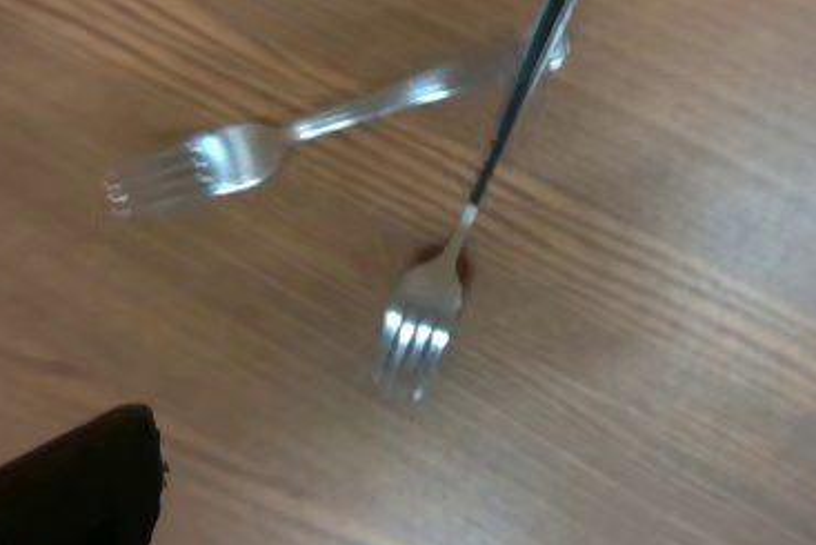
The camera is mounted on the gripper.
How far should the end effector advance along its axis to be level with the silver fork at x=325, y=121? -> 0.209 meters.
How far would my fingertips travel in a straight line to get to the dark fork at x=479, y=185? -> 0.201 meters.
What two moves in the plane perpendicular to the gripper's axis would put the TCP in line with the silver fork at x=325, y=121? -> Left by 0.079 meters / down by 0.035 meters.
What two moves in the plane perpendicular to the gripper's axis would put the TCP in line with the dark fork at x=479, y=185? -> Left by 0.015 meters / down by 0.056 meters.
